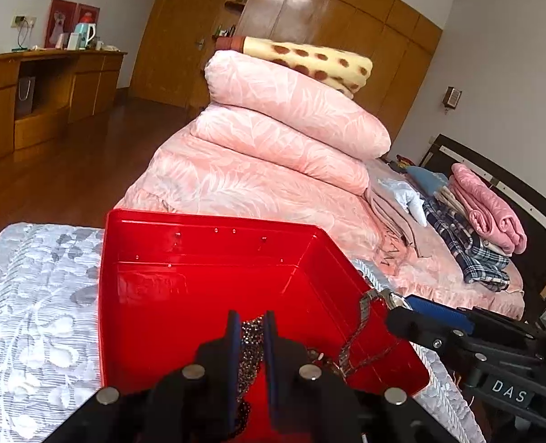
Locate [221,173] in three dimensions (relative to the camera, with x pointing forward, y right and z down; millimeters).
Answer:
(714, -131, -126)

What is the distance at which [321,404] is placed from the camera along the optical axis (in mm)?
58

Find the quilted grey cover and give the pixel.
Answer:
(14, 317)

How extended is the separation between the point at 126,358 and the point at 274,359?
16.3cm

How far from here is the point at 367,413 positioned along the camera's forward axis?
6.0 centimetres

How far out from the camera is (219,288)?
0.288 metres

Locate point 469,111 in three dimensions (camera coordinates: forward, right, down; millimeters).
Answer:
(2093, 1953, -1145)

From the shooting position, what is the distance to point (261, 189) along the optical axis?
735 millimetres

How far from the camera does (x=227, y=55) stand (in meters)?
0.745

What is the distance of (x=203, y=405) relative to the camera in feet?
0.193

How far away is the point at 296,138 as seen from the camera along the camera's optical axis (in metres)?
0.867

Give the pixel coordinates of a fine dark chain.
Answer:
(252,348)

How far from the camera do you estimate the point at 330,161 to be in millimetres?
909

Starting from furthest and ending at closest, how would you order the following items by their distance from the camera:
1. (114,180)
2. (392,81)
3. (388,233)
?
(392,81) → (114,180) → (388,233)

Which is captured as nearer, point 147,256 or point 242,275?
point 147,256

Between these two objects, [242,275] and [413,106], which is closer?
[242,275]

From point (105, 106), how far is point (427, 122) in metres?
3.403

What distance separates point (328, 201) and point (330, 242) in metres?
0.528

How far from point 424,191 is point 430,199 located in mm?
615
